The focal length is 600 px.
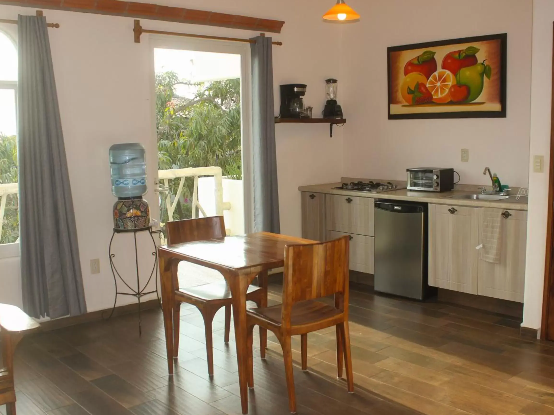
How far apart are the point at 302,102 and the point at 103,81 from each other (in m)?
1.95

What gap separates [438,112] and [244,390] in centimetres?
331

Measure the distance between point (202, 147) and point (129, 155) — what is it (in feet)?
3.03

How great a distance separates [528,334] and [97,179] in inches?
130

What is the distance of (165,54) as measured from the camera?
4.99 meters

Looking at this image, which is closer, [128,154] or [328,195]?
[128,154]

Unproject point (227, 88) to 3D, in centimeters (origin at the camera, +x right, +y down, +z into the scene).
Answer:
(-45, -108, 544)

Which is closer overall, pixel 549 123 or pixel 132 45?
pixel 549 123

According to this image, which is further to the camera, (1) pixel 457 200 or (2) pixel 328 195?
(2) pixel 328 195

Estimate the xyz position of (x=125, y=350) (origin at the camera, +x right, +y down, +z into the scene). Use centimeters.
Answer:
(-101, 95, 401)

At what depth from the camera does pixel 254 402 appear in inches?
125

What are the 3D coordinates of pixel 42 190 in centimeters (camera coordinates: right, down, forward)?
(-163, -12, 422)

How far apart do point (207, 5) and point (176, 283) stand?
2.56 metres

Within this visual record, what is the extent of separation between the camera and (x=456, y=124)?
5240 mm

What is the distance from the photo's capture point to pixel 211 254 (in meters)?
3.35

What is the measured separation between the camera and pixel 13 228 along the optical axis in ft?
14.2

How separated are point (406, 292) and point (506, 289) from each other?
2.82 feet

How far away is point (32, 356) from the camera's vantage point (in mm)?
3939

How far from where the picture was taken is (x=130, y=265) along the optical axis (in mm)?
4845

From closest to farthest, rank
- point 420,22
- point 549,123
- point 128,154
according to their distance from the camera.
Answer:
1. point 549,123
2. point 128,154
3. point 420,22

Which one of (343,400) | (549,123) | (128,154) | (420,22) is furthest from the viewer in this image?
(420,22)

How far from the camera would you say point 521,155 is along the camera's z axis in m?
4.81

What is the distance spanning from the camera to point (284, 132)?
577cm
